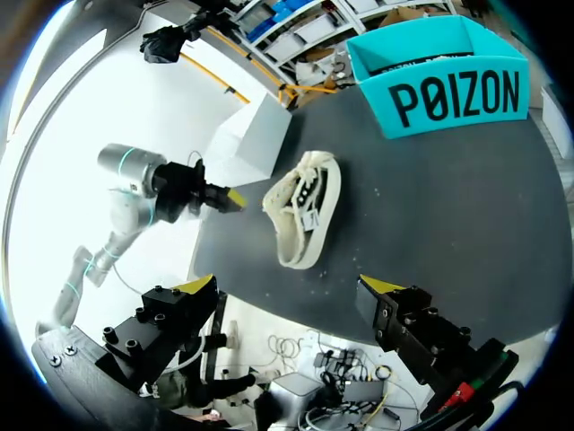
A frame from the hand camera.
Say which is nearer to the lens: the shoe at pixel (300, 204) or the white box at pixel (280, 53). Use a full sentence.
Between the shoe at pixel (300, 204) and the white box at pixel (280, 53), the one closer to the camera is the shoe.

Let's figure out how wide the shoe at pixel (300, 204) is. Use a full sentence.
The physical width of the shoe at pixel (300, 204) comes out to 138 mm.

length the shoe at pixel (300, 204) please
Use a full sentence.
The estimated length of the shoe at pixel (300, 204) is 239 mm.

